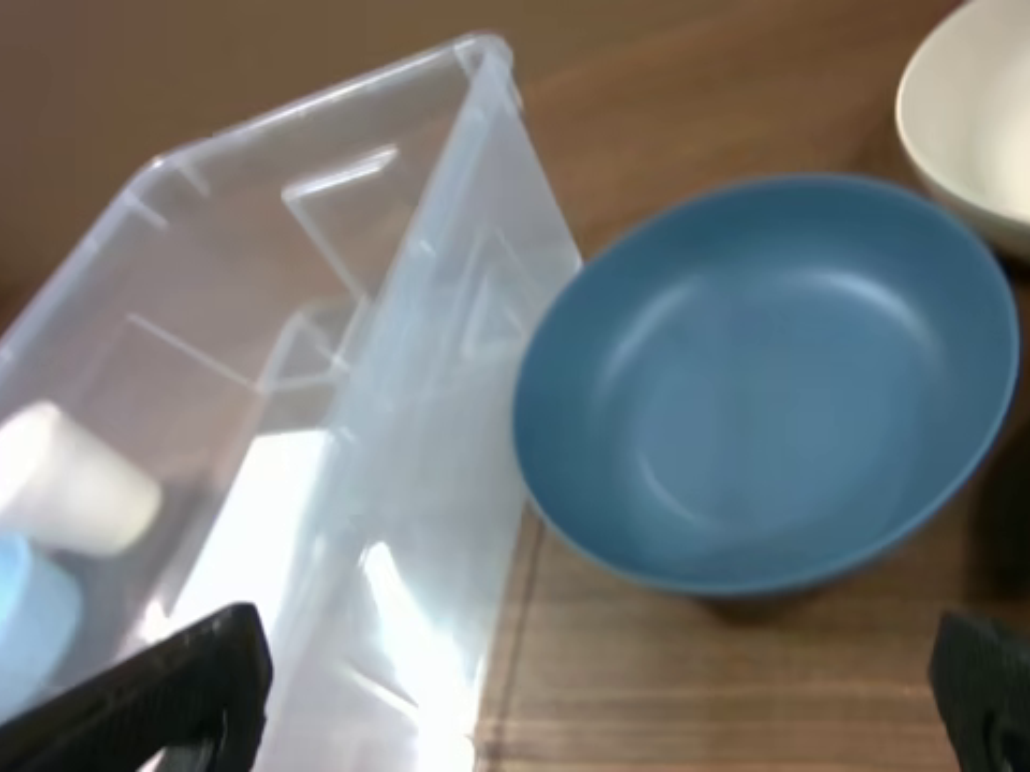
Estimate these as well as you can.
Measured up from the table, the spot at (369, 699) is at 73 millimetres.
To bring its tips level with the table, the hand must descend 169 millimetres.
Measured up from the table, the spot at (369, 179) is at 87 millimetres.
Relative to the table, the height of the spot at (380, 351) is 129 millimetres.
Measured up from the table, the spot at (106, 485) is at 40 millimetres.
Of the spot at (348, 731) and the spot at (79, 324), the spot at (79, 324) is higher.
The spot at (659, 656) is 0 millimetres above the table.
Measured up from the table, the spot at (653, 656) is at 0 millimetres.
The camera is 258 millimetres above the table.
